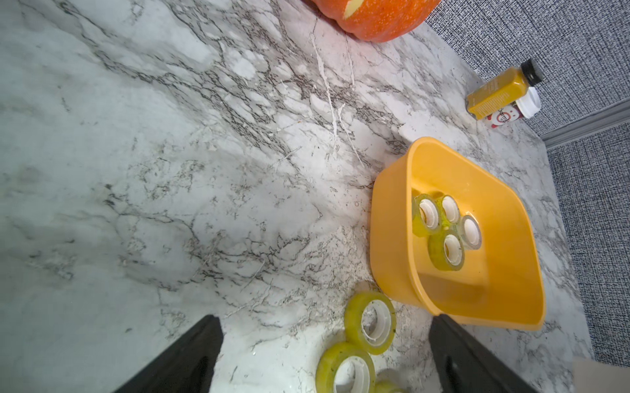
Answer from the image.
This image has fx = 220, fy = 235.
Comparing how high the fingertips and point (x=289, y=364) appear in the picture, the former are higher.
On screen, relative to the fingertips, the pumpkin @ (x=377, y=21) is higher.
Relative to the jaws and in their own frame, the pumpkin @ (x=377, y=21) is 63 mm right, 144 mm up and 242 mm forward.
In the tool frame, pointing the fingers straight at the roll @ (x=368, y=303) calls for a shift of 41 mm right and 74 mm down.
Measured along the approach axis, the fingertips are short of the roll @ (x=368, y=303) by 71 mm.
